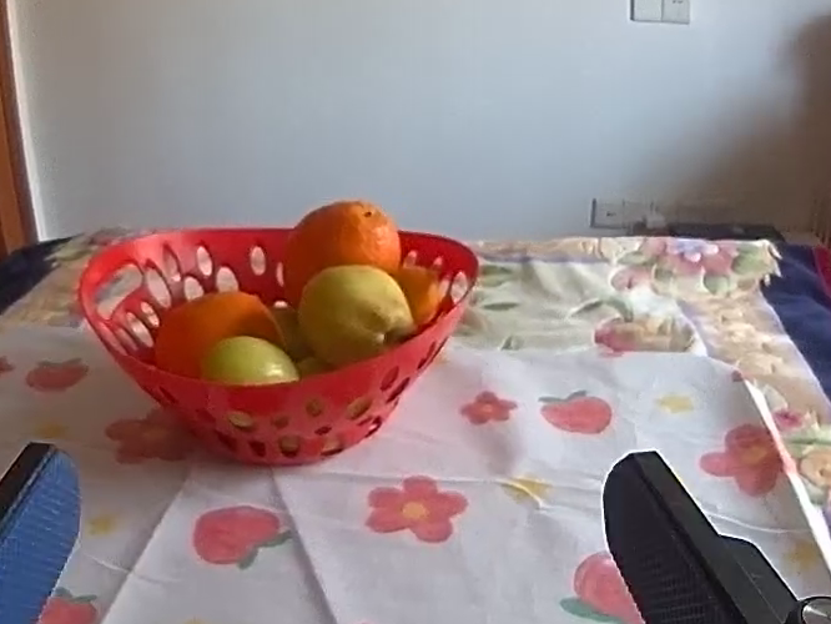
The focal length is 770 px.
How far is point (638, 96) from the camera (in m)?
2.001
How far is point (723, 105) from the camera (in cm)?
195.7
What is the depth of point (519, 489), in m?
0.412
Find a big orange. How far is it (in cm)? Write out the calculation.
Pixel: (345, 232)
Opposite edges: (283, 262), (395, 227)
Apparent span = sqrt((395 - 283)**2 + (262 - 227)**2) = 117 px
True span ~ 7.7 cm
Distance = focal length * true span / apparent span = 770 * 7.7 / 117 = 50.7 cm
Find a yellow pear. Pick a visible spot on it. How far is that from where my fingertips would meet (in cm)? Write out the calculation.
Where the fingertips would meet: pixel (346, 456), depth ~ 12.9 cm
Yellow pear: pixel (351, 305), depth ~ 40.9 cm
Ahead = object depth - fingertip depth = 40.9 - 12.9 = 28.0 cm
Right of the fingertips ~ 0.5 cm
Down from the fingertips ~ -0.4 cm
Total distance = sqrt(ahead**2 + right**2 + down**2) = sqrt(28.0**2 + 0.5**2 + (-0.4)**2) = 28.0 cm
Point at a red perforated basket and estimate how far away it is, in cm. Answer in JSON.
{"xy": [288, 423], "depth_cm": 39.6}
